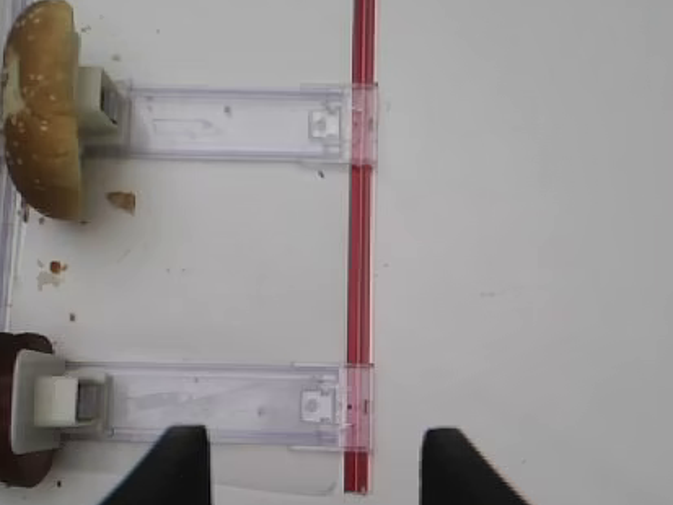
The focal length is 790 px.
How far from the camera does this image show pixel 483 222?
0.370 metres

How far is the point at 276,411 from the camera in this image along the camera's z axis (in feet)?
1.153

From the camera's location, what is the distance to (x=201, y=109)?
14.82 inches

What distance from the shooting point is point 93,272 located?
0.361m

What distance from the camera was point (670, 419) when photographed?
0.355m

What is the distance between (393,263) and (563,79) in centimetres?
12.0

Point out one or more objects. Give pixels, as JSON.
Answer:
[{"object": "clear holder rail", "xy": [197, 401]}]

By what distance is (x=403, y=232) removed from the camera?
368 mm

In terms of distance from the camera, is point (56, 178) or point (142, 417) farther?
point (142, 417)

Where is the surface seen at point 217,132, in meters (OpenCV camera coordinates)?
(-0.056, -0.056, 0.375)

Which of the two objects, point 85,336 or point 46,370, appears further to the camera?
point 85,336

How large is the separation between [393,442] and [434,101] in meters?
0.159

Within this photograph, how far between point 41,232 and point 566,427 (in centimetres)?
25.3

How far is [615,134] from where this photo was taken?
379mm

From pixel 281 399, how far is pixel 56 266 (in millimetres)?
120

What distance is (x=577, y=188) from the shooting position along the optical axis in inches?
14.71

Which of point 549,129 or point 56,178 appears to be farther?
point 549,129

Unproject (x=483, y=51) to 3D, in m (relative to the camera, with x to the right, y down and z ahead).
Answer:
(0.070, -0.096, 0.385)
